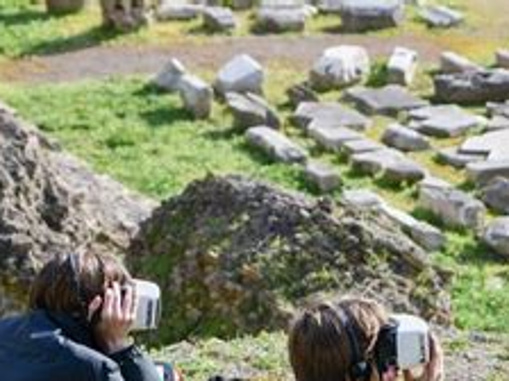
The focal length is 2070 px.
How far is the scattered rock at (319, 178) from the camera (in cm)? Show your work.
Opposite edges: (301, 168), (342, 186)
True size ≈ 38.1 cm
Size in pixels = √((342 - 301)² + (186 - 168)²) = 45 px
Distance = focal length · true size / size in pixels = 2070 · 38.1 / 45 = 1752.6 cm
